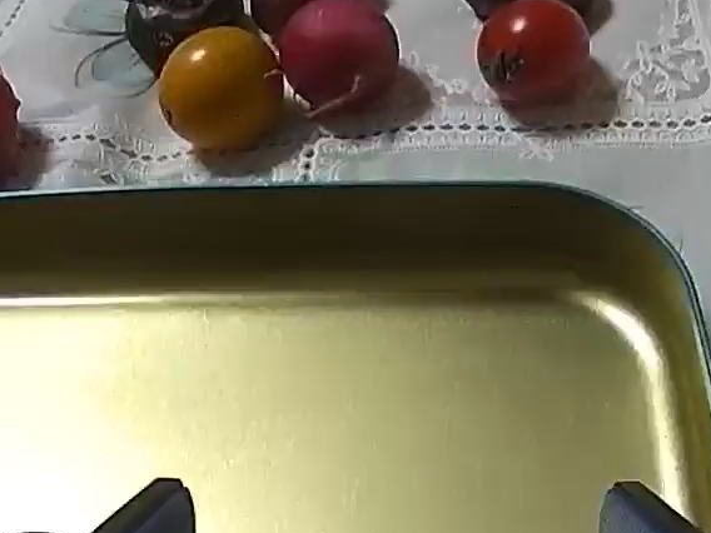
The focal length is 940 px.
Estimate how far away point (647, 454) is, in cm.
21.5
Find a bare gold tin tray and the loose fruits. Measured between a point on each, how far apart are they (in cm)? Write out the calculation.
Bare gold tin tray: at (155, 248), depth ≈ 25.2 cm
Loose fruits: at (243, 35), depth ≈ 27.7 cm
Difference across the image ≈ 6.9 cm
Depth difference = 27.7 − 25.2 = 2.5 cm
Straight-line distance = √(difference across the image² + depth difference²) = √(6.9² + 2.5²) = 7.3 cm
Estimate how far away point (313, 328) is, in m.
0.245
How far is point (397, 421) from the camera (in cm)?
22.7
